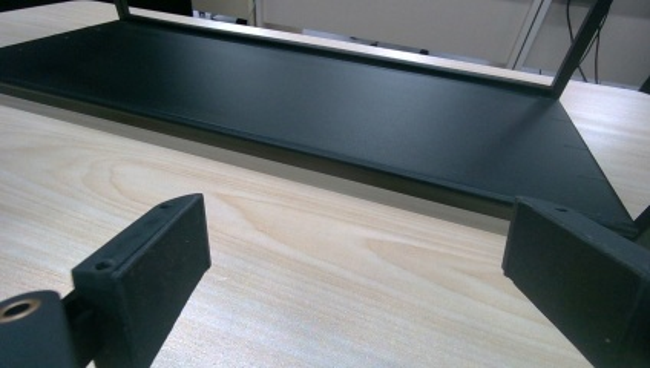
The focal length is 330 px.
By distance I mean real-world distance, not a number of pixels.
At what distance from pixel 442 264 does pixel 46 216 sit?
0.197m

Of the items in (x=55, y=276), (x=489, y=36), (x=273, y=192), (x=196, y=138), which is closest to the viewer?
(x=55, y=276)

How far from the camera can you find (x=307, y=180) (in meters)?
0.200

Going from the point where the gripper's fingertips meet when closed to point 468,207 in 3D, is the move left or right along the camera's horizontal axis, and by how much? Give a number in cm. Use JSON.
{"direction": "right", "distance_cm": 7.7}

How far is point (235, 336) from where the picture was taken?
127 mm

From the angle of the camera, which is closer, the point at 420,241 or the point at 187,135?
the point at 420,241

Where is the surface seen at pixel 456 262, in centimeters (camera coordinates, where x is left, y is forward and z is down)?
(-6.3, 16.0, 3.8)

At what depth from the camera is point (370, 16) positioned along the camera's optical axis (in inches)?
57.33

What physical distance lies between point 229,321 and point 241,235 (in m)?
0.043

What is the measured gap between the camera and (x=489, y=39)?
4.463ft

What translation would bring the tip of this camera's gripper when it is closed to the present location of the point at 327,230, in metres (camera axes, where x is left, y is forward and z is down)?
(0.008, 0.057, 0.017)

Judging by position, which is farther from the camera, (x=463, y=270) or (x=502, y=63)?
(x=502, y=63)

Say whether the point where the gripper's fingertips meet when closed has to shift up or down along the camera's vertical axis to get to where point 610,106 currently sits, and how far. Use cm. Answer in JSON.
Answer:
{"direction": "up", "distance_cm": 9.0}

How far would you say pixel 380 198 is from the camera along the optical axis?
194 millimetres

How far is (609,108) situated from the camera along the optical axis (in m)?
0.352

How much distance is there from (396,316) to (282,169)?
0.109 m

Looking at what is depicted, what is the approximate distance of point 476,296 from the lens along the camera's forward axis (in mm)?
148

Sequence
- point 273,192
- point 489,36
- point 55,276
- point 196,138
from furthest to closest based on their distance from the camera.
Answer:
point 489,36
point 196,138
point 273,192
point 55,276

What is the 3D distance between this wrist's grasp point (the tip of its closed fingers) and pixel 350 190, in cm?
8.3

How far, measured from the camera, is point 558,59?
1330 mm

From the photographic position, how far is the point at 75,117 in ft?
0.788

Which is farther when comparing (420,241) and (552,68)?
(552,68)

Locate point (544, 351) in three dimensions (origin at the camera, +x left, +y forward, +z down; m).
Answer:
(-0.088, 0.133, 0.067)

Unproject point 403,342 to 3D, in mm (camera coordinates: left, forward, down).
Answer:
(-31, 131, 62)

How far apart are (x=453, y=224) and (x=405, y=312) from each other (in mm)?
61

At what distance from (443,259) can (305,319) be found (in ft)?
0.238

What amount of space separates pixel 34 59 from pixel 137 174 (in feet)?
0.709
